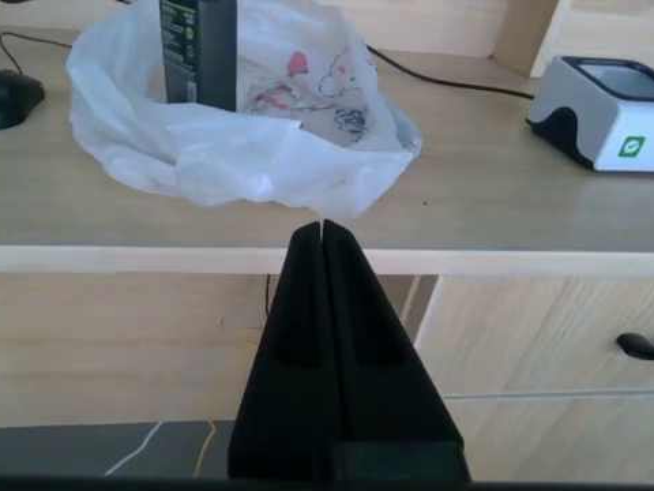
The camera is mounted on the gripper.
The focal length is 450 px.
**If I'm looking through this camera, how far away is the spot at x=14, y=460? Answer in cm.**
89.7 cm

**How much distance separates the camera from the spot at x=427, y=90? Answer in cm.**
52.0 cm

**Estimate how far from the lens the spot at x=245, y=453 is. Answer in cm.**
6.1 cm

**The spot at x=503, y=266 or the spot at x=285, y=343, farther from camera?**
the spot at x=503, y=266

**When you look at this photo, can you tell me which of the two, the spot at x=66, y=419 or the spot at x=564, y=164, is positioned farther away from the camera that took it?**
the spot at x=66, y=419

**What is the true 3D distance from the spot at x=285, y=343 to the spot at x=564, y=164? Answer in cm.**
39.6 cm

